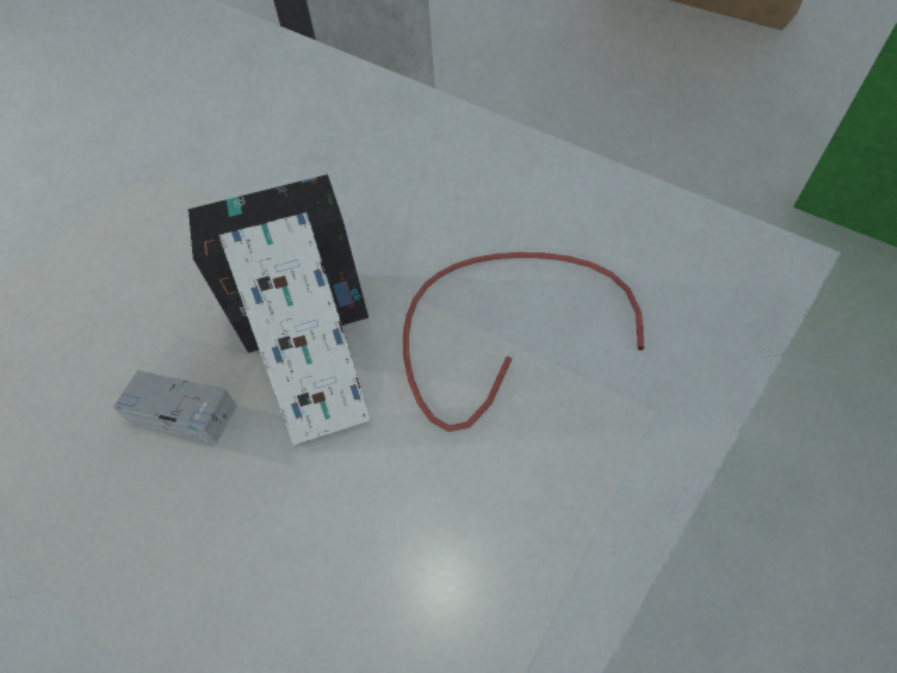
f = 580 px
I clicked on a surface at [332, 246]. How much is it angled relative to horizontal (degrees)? 90
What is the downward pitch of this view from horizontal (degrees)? 54
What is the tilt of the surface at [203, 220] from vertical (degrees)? 90
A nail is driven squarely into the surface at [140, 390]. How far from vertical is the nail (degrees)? 0
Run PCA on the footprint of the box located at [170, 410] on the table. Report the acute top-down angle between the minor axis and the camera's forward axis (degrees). 15
